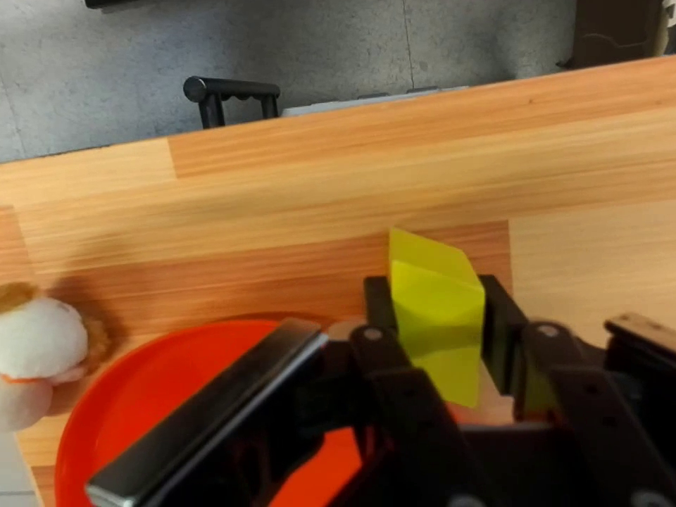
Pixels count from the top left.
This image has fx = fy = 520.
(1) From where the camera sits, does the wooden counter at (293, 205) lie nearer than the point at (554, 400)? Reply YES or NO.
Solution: NO
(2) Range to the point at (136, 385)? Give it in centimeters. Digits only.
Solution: 21.9
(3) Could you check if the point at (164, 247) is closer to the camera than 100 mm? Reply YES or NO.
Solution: NO
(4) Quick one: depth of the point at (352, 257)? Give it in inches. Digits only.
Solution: 7.7
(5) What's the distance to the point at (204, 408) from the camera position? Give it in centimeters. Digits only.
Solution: 9.8
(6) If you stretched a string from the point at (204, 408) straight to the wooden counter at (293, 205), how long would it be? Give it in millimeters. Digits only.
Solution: 106
